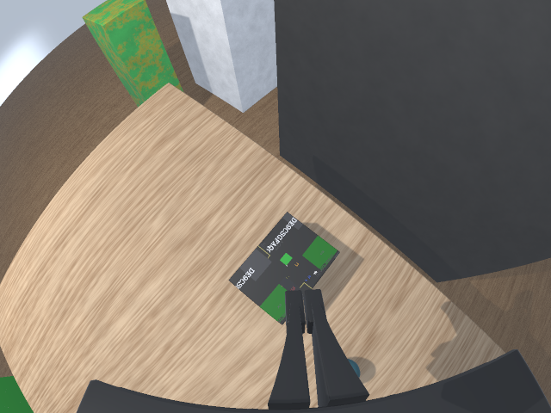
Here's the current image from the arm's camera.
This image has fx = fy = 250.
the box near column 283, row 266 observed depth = 26.8 centimeters
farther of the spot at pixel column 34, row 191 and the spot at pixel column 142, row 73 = the spot at pixel column 34, row 191
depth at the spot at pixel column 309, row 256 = 27.0 centimeters
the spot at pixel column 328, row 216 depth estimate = 33.1 centimeters
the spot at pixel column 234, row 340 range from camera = 27.9 centimeters
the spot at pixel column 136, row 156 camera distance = 37.8 centimeters
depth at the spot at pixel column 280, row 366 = 6.6 centimeters
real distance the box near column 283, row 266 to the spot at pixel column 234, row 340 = 11.9 centimeters
